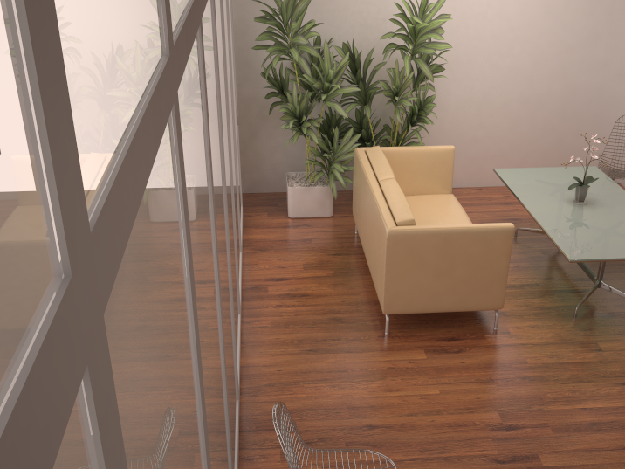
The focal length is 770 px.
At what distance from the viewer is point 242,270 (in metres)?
6.31

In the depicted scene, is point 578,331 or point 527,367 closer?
point 527,367

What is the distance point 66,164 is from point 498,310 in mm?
5251

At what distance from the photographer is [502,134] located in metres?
7.86

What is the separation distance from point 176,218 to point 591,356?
4.12 m

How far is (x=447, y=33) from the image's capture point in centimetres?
742

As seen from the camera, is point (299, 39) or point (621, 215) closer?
point (621, 215)

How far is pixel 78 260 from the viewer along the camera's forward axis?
750 millimetres

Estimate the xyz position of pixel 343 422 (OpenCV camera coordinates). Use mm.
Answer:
(182, 1106, 4467)

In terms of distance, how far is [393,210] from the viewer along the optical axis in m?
5.30

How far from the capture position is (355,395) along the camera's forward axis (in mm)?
4713

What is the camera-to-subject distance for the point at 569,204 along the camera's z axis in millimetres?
6090

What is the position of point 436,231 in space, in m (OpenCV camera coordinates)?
(0.82, -0.02, 5.08)

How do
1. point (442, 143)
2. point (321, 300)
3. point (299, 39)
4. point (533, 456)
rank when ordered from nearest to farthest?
point (533, 456) → point (321, 300) → point (299, 39) → point (442, 143)

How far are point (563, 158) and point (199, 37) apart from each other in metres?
6.13

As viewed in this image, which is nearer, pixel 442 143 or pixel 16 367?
pixel 16 367

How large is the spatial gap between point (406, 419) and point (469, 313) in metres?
1.41

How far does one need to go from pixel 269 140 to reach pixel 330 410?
375cm

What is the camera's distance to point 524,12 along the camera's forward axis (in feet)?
24.3

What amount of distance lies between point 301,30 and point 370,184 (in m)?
1.72

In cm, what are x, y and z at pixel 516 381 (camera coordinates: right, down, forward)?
(130, 93, 484)

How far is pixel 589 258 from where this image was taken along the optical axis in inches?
204

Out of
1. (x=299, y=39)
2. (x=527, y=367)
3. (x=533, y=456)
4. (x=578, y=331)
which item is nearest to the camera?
(x=533, y=456)
